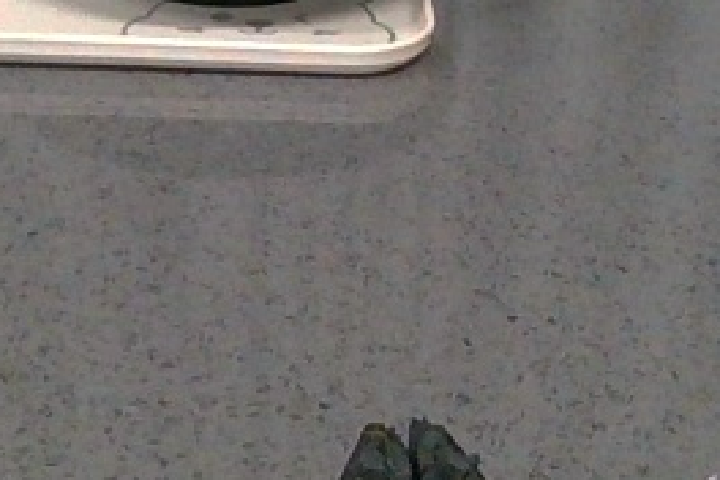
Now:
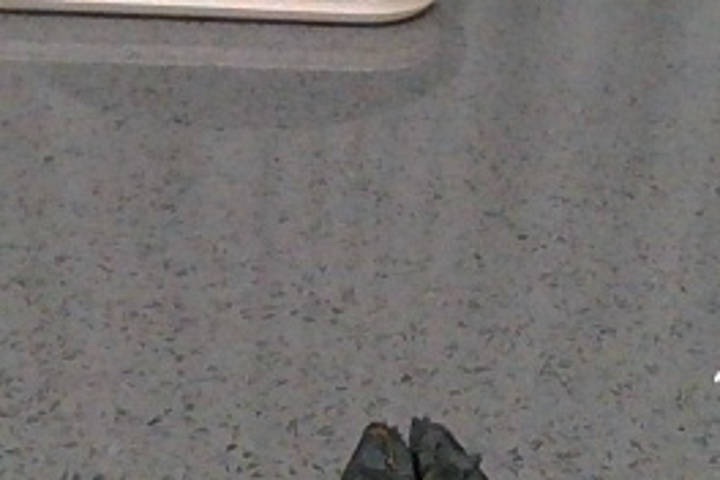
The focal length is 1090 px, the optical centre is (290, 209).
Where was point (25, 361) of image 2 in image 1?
[7, 469]
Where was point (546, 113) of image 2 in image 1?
[537, 174]
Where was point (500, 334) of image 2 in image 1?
[489, 431]
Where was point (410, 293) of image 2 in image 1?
[398, 385]
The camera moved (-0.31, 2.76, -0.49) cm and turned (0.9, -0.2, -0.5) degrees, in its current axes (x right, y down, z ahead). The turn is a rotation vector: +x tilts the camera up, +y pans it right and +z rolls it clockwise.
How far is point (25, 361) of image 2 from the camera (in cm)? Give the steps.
Same point in image 1: (7, 469)
Lens distortion: small
With the camera's turn undone = (7, 469) rotated by (-0.9, 0.2, 0.5) degrees = (8, 484)
Parallax in y = 484 - 361 = 123 px
Pixels from centre = 484 - 209 = 275 px
Depth = (focal length * move down - pixels from centre * move ahead) / parallax = (1090 * 2.76 - 275 * (-0.49)) / 123 = (3008.4 - (-134.75)) / 123 = 3143.15 / 123 = 25.6 cm
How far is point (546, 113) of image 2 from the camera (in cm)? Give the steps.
Same point in image 1: (537, 174)
Lens distortion: small
With the camera's turn undone = (537, 174) rotated by (-0.9, 0.2, 0.5) degrees = (541, 193)
Parallax in y = 193 - 113 = 80 px
Pixels from centre = 193 - 209 = -16 px
Depth = (focal length * move down - pixels from centre * move ahead) / parallax = (1090 * 2.76 - (-16) * (-0.49)) / 80 = (3008.4 - 7.84) / 80 = 3000.56 / 80 = 37.5 cm
